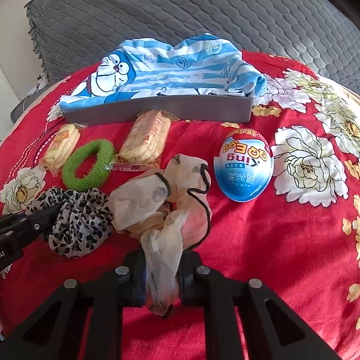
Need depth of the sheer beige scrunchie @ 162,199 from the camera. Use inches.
Close to 3.8 in.
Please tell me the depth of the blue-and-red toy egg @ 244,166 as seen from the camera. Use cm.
It's roughly 12.0 cm from the lens.
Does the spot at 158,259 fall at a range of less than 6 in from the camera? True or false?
True.
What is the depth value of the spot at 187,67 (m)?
Depth: 0.317 m.
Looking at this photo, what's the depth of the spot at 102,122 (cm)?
Approximately 24.1 cm.
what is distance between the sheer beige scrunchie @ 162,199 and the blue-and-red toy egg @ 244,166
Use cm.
About 6.6 cm, straight-line.
